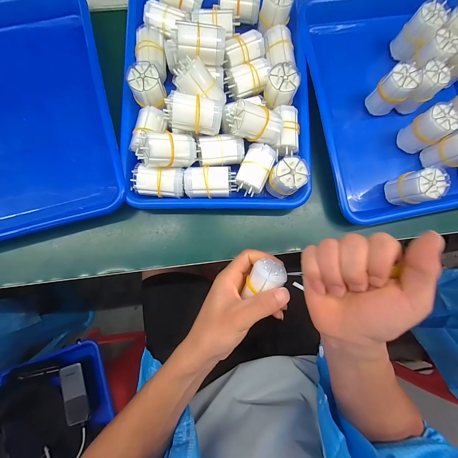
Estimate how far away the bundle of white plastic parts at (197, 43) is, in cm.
27.5
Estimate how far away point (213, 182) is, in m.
0.276
